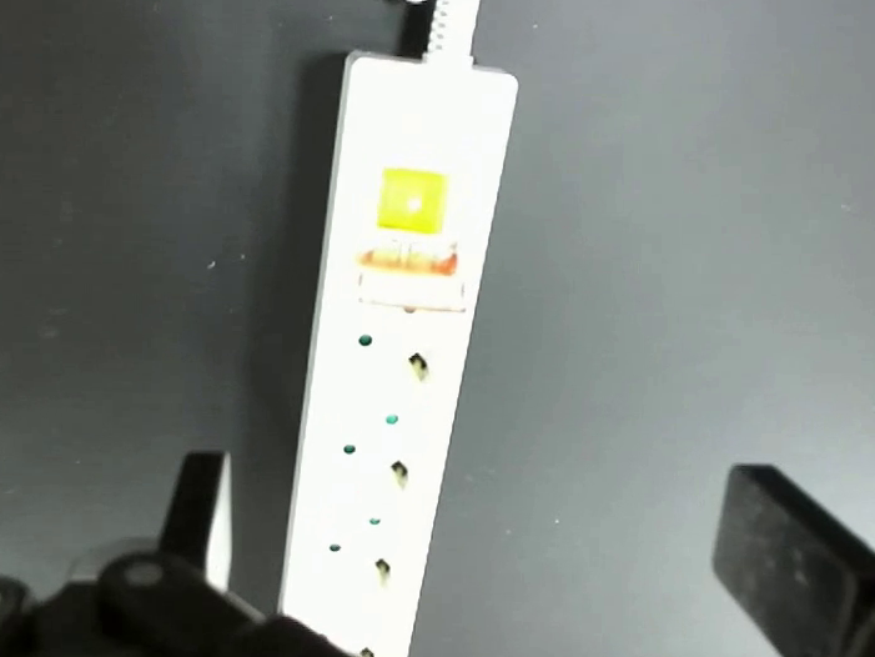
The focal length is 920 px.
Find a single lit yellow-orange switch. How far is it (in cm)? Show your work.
Pixel: (412, 201)
Endpoints: (381, 197), (446, 205)
Apparent size = √((446 - 381)² + (205 - 197)²) = 65 px
Real size ≈ 2.0 cm
Distance from the camera = focal length × real size / apparent size = 920 × 2.0 / 65 = 28.3 cm
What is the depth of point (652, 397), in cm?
34.8
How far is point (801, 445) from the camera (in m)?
0.357
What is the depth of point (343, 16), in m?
0.294
